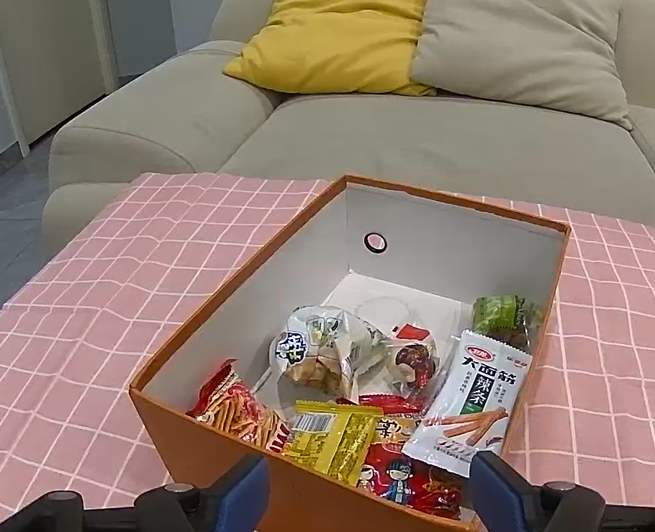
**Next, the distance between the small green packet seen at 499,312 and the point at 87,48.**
110.5 in

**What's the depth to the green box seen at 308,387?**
not in view

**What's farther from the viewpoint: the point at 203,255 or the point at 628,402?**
the point at 203,255

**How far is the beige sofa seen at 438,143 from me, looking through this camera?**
32.4 in

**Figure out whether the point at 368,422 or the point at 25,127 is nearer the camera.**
the point at 368,422

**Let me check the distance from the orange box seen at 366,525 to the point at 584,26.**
43.4 in

